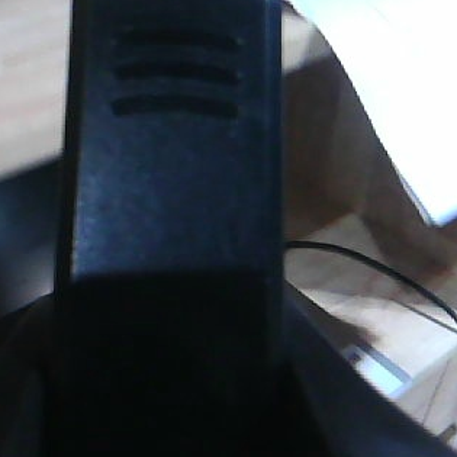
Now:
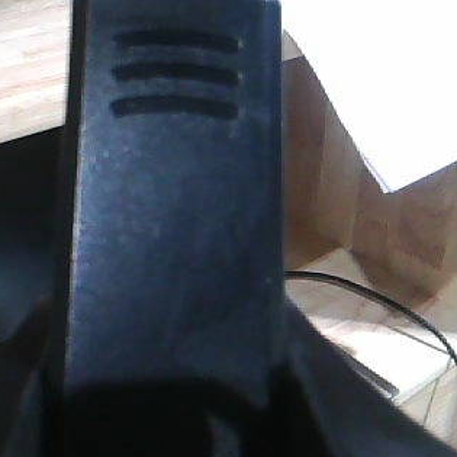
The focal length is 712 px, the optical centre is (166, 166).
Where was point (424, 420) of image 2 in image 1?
[431, 400]
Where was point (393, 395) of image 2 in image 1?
[401, 380]
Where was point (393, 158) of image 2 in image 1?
[437, 184]
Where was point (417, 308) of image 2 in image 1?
[430, 282]
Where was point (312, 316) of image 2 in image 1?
[319, 293]
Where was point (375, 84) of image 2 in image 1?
[417, 91]
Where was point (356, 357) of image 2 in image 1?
[364, 337]
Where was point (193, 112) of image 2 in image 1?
moved
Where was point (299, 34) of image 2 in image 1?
[331, 30]
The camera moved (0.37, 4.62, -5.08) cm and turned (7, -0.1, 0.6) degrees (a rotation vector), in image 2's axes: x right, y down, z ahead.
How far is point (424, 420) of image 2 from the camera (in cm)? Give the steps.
Same point in image 1: (431, 400)
Lens distortion: small
Corrected for the turn = (431, 400) rotated by (-7, 0.1, -0.6) degrees = (449, 498)
Disparity in y = 498 − 420 = 78 px
Pixels from centre = 498 − 166 = 332 px
Depth = (focal length × move down − pixels from centre × move ahead) / disparity = (712 × 4.62 − 332 × (-5.08)) / 78 = (3289.44 − (-1686.56)) / 78 = 4976 / 78 = 63.8 cm
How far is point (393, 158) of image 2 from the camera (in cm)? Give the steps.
Same point in image 1: (437, 184)
Lens distortion: small
Corrected for the turn = (437, 184) rotated by (-7, 0.1, -0.6) degrees = (442, 269)
Disparity in y = 269 − 158 = 111 px
Pixels from centre = 269 − 166 = 103 px
Depth = (focal length × move down − pixels from centre × move ahead) / disparity = (712 × 4.62 − 103 × (-5.08)) / 111 = (3289.44 − (-523.24)) / 111 = 3812.68 / 111 = 34.3 cm
